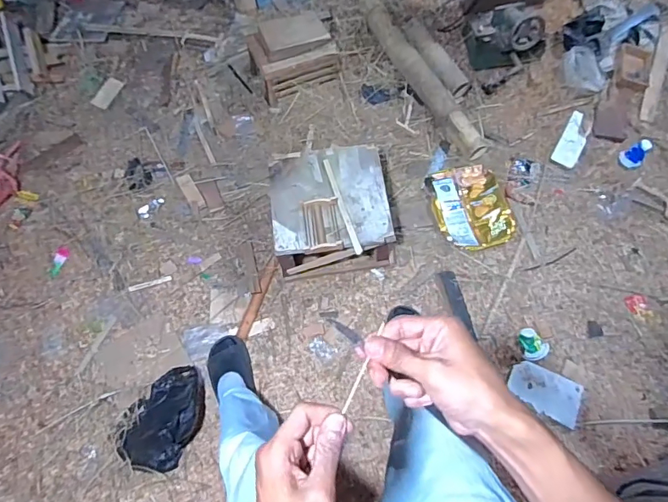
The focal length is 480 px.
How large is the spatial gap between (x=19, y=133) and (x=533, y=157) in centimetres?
160.4

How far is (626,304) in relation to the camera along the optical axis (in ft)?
4.24

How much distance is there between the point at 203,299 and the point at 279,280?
0.684 ft

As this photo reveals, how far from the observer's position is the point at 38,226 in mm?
1371

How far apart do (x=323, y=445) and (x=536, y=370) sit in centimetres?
101.2

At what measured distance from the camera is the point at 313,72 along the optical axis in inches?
60.32

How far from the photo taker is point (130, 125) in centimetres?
153.7

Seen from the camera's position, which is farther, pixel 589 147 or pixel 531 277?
pixel 589 147

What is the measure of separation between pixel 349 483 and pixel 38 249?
1.04 m

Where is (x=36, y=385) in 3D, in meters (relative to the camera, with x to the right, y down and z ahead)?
(-0.716, 0.323, 1.152)

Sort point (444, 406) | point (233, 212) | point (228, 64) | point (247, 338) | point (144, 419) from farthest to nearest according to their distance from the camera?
1. point (228, 64)
2. point (233, 212)
3. point (247, 338)
4. point (144, 419)
5. point (444, 406)

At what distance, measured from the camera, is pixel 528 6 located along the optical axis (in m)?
1.46

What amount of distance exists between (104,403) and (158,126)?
86.5 centimetres

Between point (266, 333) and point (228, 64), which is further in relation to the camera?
point (228, 64)

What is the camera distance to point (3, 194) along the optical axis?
1392 mm

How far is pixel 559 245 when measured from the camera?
137.2 cm

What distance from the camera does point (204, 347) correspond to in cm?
121.8

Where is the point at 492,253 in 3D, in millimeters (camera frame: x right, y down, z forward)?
(449, 8, 1353)

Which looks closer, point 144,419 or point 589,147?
point 144,419

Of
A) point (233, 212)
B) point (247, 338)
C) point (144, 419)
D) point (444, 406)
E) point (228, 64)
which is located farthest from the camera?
point (228, 64)

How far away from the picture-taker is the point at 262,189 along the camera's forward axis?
4.820ft

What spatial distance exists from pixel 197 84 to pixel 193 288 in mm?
723

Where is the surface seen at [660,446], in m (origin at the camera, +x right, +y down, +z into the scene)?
(0.755, 0.452, 1.108)
